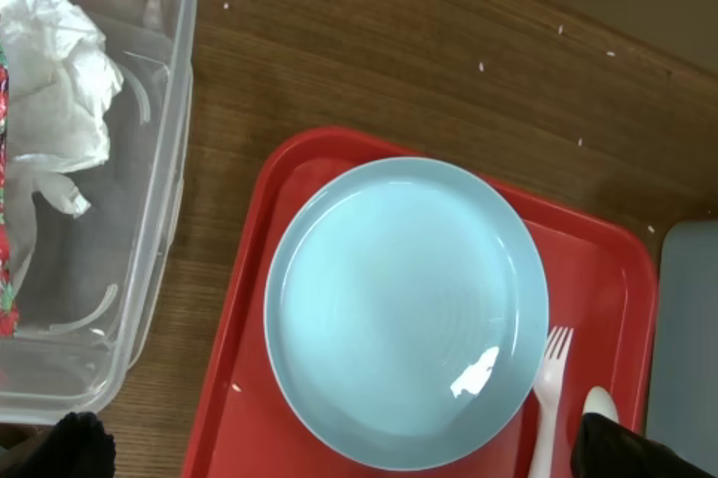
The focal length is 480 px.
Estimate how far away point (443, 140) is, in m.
0.32
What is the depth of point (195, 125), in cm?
27.7
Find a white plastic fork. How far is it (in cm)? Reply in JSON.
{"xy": [547, 383], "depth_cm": 32.7}
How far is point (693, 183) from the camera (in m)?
0.39
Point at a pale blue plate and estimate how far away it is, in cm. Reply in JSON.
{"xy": [406, 284], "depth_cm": 30.4}
